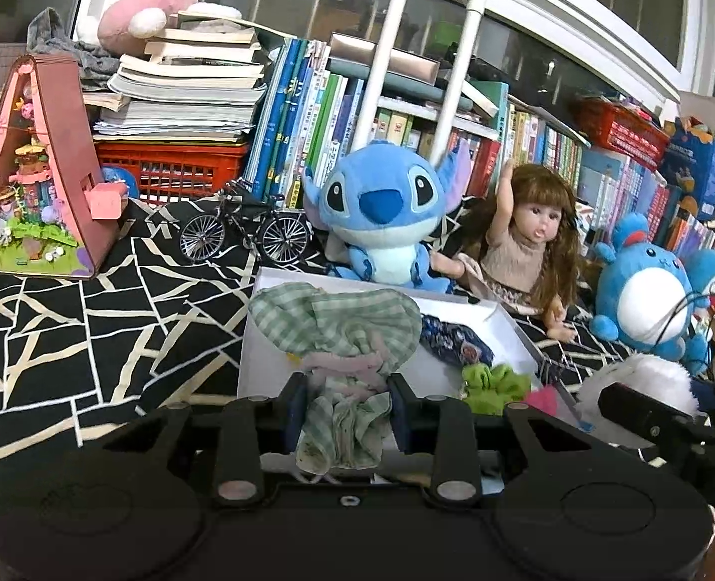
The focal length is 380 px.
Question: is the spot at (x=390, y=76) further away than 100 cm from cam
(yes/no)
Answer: no

